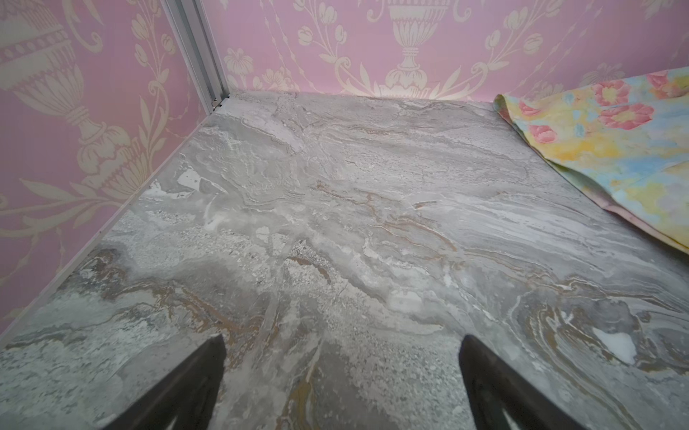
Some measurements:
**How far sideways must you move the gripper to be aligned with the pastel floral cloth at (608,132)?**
Best guess: 309 millimeters to the right.

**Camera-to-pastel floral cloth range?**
That's 276 millimeters.

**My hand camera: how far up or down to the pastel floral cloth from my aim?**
Offset is 40 millimeters up.

